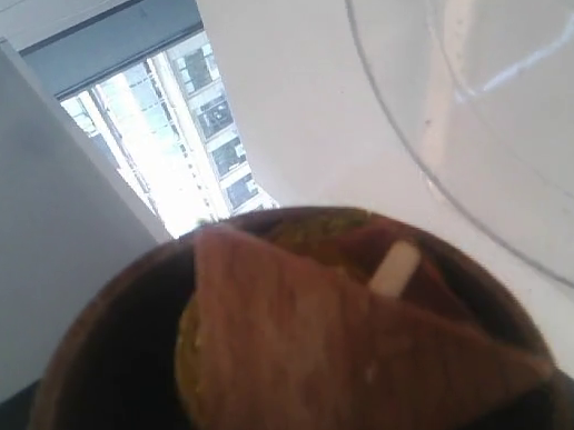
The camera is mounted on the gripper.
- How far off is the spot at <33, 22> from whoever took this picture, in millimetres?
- 1951mm
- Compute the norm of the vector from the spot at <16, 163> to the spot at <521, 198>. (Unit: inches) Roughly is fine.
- 54in
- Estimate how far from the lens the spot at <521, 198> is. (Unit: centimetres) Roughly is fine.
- 32cm
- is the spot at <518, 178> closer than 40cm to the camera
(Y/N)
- Y
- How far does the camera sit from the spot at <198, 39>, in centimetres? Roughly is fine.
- 236cm
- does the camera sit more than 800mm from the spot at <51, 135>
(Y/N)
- Y
